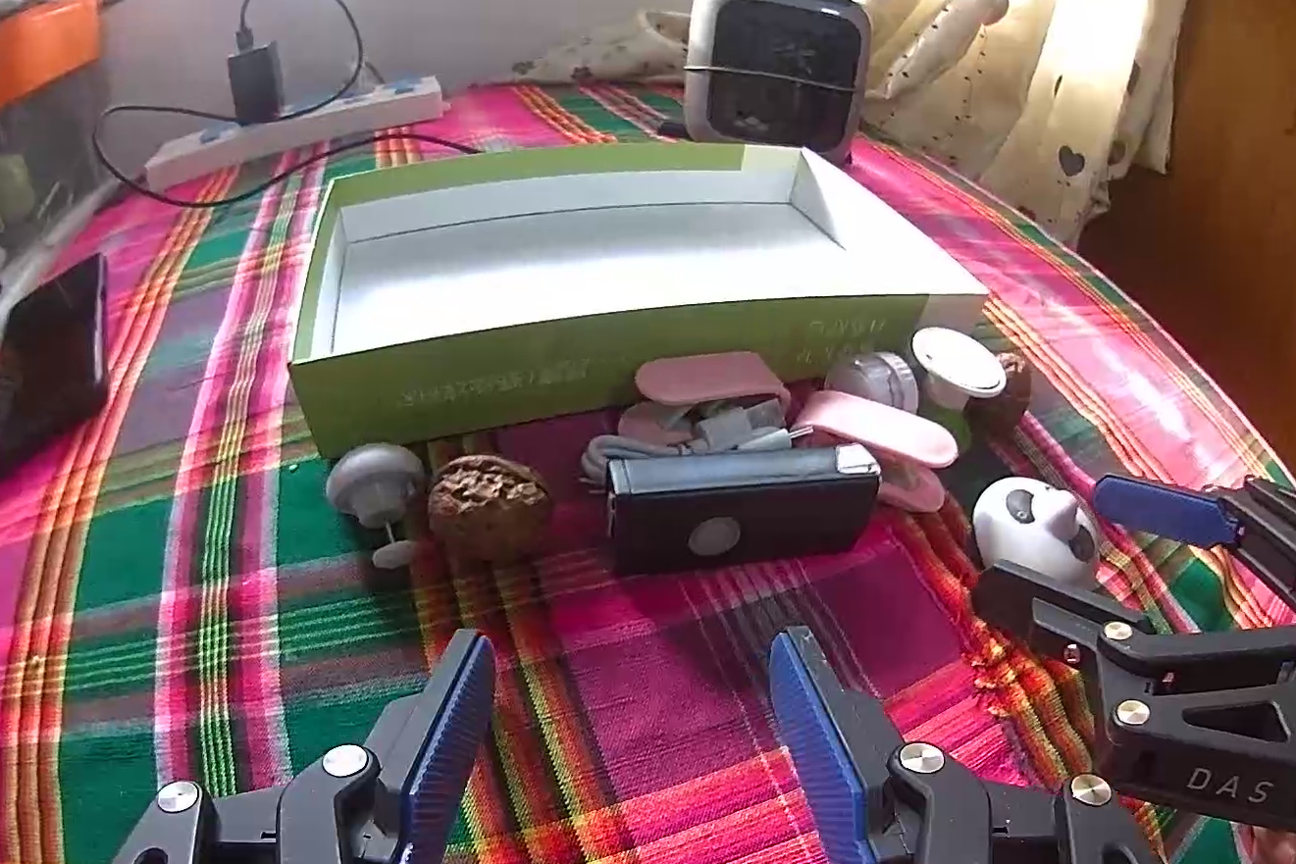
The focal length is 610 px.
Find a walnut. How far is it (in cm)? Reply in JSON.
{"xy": [488, 507], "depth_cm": 13.2}
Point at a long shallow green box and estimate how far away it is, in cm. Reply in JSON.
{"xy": [504, 286], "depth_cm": 22.3}
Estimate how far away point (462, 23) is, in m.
0.456
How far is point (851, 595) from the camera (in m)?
0.147
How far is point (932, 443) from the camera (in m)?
0.152
